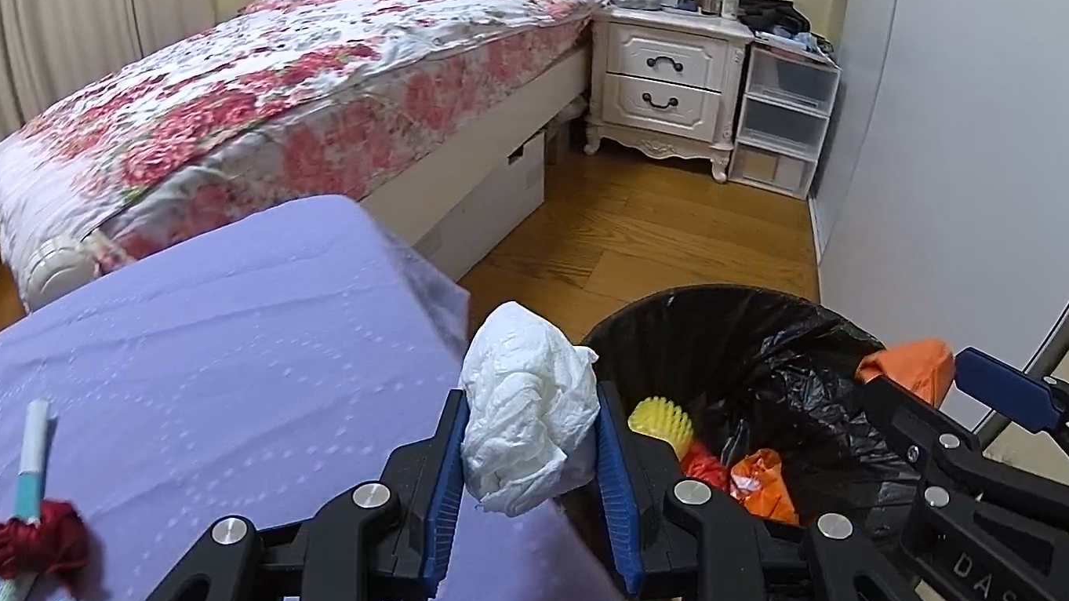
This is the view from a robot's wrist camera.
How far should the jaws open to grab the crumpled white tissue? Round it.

It's about 0.03 metres across.

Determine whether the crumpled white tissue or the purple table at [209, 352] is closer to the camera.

The crumpled white tissue, by the look of it.

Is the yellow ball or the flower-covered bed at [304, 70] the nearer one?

It looks like the yellow ball is nearer.

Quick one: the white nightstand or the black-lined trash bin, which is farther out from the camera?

Farther: the white nightstand

